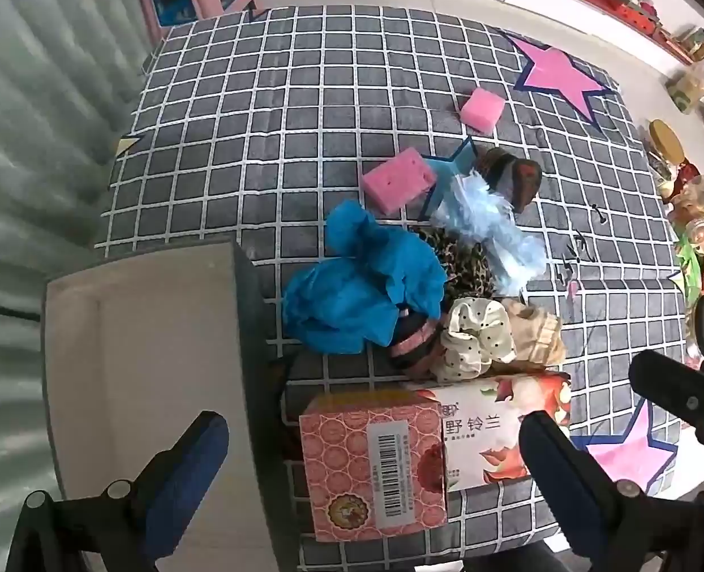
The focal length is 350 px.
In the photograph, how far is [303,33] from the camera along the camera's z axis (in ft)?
0.809

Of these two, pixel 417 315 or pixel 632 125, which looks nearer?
pixel 417 315

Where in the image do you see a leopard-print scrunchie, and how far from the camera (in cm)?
(460, 262), 21.5 cm

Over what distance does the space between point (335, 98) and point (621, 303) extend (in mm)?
280

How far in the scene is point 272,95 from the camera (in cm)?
23.2

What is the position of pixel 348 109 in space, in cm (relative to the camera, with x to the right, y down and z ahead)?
(-0.4, -13.1, 23.4)

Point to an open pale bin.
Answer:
[154, 410]

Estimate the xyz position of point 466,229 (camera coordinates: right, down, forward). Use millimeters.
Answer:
(75, -38, 218)

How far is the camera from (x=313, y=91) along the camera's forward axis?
0.235 metres

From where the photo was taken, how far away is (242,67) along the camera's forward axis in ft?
0.776

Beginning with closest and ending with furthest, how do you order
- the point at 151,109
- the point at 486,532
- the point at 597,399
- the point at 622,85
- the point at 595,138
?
the point at 486,532 < the point at 597,399 < the point at 151,109 < the point at 595,138 < the point at 622,85

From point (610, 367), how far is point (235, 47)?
0.408 meters

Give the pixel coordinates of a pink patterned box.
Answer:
[377, 467]

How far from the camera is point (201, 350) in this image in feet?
0.602

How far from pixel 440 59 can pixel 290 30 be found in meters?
0.135

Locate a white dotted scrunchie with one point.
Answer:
(476, 339)

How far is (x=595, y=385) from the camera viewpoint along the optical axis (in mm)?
206

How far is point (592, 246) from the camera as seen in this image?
0.235 m

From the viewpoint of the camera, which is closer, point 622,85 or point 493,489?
point 493,489

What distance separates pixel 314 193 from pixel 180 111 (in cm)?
14.1

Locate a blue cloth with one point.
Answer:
[359,280]

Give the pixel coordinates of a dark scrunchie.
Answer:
(511, 174)

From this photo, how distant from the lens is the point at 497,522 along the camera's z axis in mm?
179
